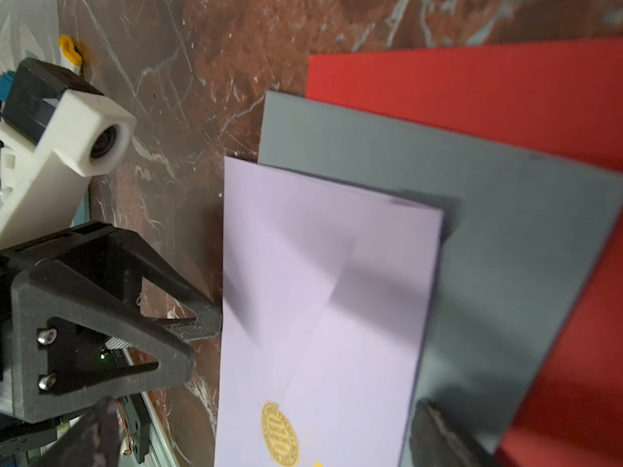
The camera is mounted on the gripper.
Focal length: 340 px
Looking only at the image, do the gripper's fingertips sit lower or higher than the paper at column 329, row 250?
Lower.
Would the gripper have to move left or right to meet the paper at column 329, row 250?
Right.
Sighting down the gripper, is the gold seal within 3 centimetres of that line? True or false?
False.
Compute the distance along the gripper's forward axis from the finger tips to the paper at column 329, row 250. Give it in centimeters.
About 4.1 centimetres.
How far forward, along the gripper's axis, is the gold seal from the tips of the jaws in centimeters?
About 3.8 centimetres.
